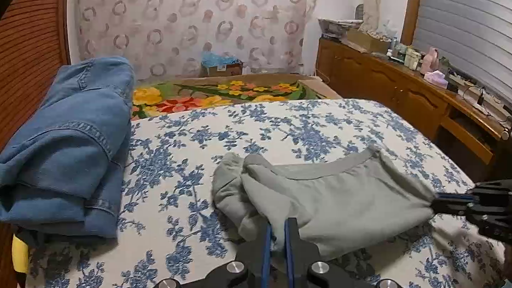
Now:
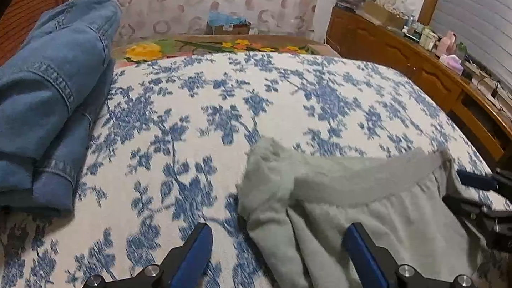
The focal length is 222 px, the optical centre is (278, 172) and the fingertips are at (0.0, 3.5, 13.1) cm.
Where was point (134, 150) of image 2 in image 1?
[163, 193]
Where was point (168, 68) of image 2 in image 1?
[178, 122]
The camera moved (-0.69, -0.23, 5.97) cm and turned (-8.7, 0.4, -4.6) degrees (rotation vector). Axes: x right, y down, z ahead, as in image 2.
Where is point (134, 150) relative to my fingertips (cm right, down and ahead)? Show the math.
In image 1: (163, 193)
Lens distortion: too large to triangulate
Depth by eye ≈ 15.5 cm
Right of the camera ≈ -11.9 cm
Down from the camera ≈ -1.8 cm
From the fingertips = (right, down, depth) − fingertips = (-11.9, -1.8, 15.5) − (0.0, 3.5, 13.1) = (-11.9, -5.3, 2.4) cm
If I closed now, would that point be between the fingertips? no
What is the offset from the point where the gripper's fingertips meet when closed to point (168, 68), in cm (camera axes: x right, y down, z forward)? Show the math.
In image 1: (178, 122)
Lens distortion: too large to triangulate
Depth by eye ≈ 25.0 cm
Right of the camera ≈ -14.8 cm
Down from the camera ≈ -14.1 cm
From the fingertips = (right, down, depth) − fingertips = (-14.8, -14.1, 25.0) − (0.0, 3.5, 13.1) = (-14.8, -17.6, 11.9) cm
If I closed now, would that point be between the fingertips? no
